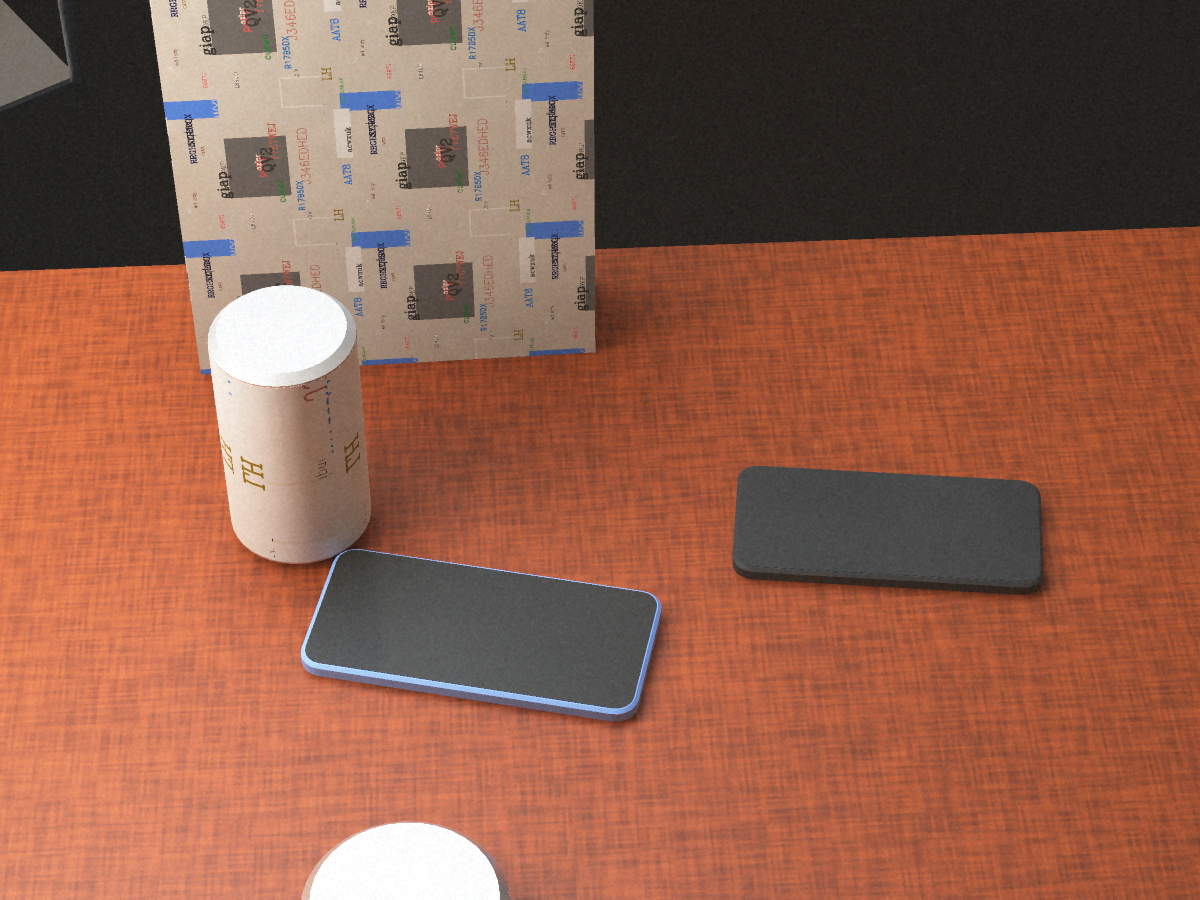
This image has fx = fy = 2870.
The can seen at (291, 423) is how far from the camera in metres? Format: JSON
Answer:
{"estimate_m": 1.27}
Depth to the phone seen at (483, 634), please. Report lengths in metres. Format: JSON
Answer:
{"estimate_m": 1.30}
What's the distance to the spot at pixel (786, 733) from the camera position in metres? Format: JSON
Answer:
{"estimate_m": 1.27}
